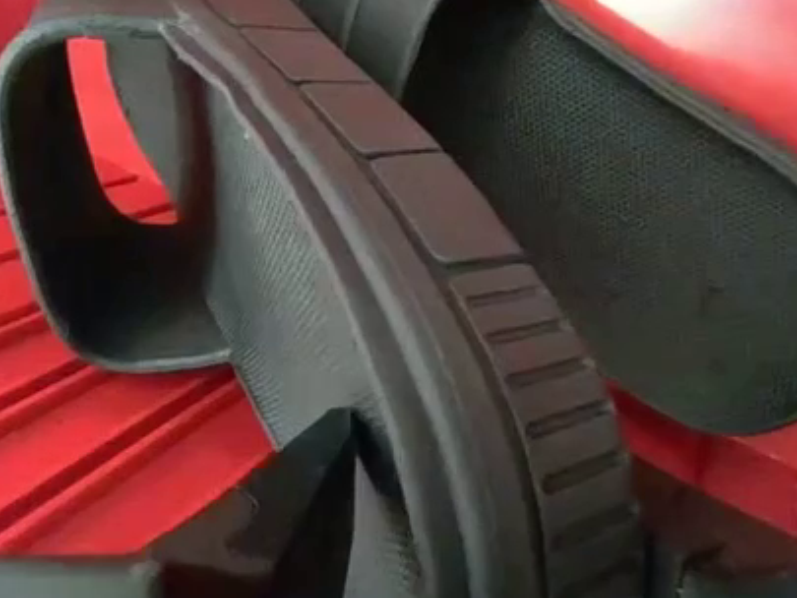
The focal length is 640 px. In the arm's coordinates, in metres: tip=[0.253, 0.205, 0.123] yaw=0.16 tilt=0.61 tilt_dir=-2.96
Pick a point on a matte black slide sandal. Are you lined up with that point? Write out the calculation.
Matte black slide sandal: at (398, 339)
Where the gripper would land if lowered vertically: (441, 436)
Offset right in the image ~ 0.006 m, ignoring height (the point only appears left of the landing spot because of the viewpoint)
Offset up in the image ~ 0.027 m
Image right, in the arm's axes = (cos(yaw), sin(yaw)) = (cos(0.16), sin(0.16)) = (0.987, 0.159)
Image up, in the arm's axes = (-sin(yaw), cos(yaw)) = (-0.159, 0.987)
Move = offset right * image right + offset up * image up = 0.006 * (0.987, 0.159) + 0.027 * (-0.159, 0.987) = (0.002, 0.028) m
Goal = tip + move = (0.253, 0.205) + (0.002, 0.028) = (0.255, 0.233) m
Distance to move = sqrt(0.002**2 + 0.028**2) = 0.028 m
Lined up (within 0.02 m)? 0.028 >= 0.02, so no
